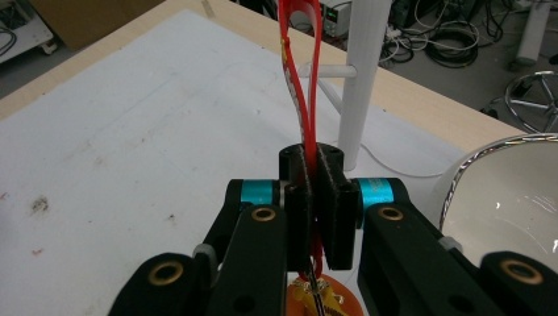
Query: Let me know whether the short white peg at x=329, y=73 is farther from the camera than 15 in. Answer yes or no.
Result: No
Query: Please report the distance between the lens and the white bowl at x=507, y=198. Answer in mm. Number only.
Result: 217
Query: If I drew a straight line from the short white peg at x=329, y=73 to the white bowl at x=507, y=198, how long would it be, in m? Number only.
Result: 0.18
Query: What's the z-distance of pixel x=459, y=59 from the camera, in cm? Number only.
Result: 126
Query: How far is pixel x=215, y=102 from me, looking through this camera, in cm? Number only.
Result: 36
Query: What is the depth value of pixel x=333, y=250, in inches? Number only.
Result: 3
